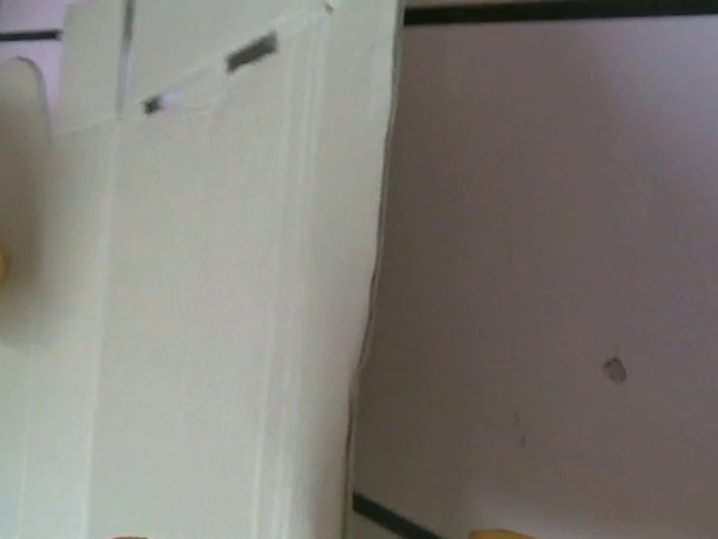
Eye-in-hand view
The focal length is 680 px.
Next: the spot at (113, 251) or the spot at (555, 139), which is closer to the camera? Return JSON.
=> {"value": "spot at (555, 139)"}
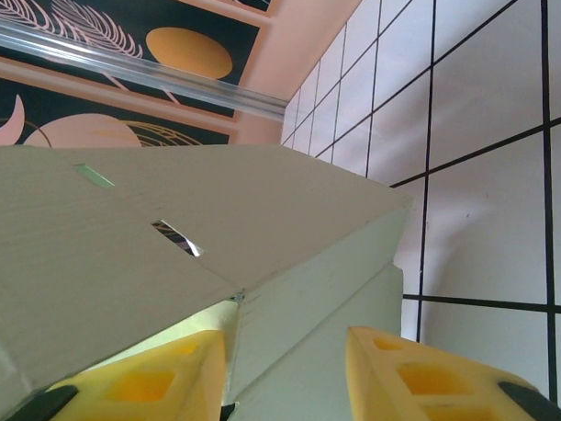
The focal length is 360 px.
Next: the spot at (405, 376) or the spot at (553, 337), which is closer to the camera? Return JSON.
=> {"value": "spot at (405, 376)"}
